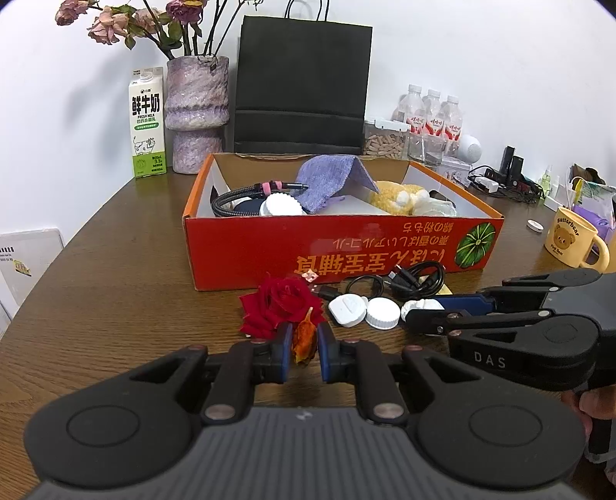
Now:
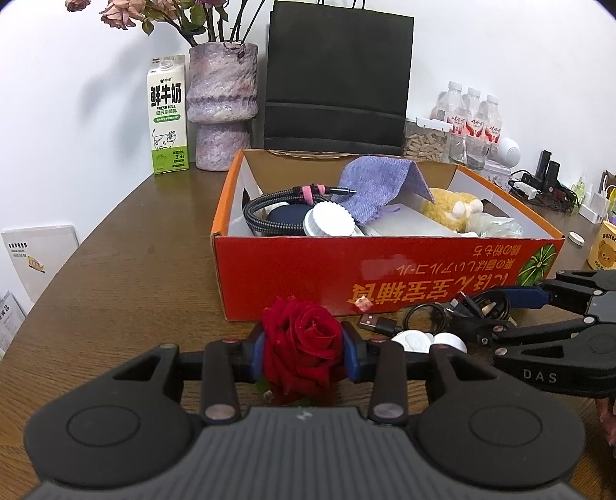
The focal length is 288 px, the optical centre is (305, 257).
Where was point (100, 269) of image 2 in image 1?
[90, 257]
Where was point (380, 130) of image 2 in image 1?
[341, 132]
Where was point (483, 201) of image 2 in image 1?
[432, 192]
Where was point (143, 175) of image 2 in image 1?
[126, 179]
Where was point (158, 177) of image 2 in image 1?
[138, 180]
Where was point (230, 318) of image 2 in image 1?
[199, 288]
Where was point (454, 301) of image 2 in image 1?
[392, 273]
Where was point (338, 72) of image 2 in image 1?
[301, 80]
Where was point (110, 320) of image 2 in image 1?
[100, 295]
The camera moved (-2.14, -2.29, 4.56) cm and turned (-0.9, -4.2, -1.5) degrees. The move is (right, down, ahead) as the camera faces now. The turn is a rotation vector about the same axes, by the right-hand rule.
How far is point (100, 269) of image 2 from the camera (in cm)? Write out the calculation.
Same point in image 1: (90, 257)
Lens distortion: too large to triangulate
Depth ≈ 24.1 cm
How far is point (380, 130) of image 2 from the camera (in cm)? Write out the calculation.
Same point in image 1: (341, 132)
Lens distortion: too large to triangulate
Depth ≈ 47.9 cm
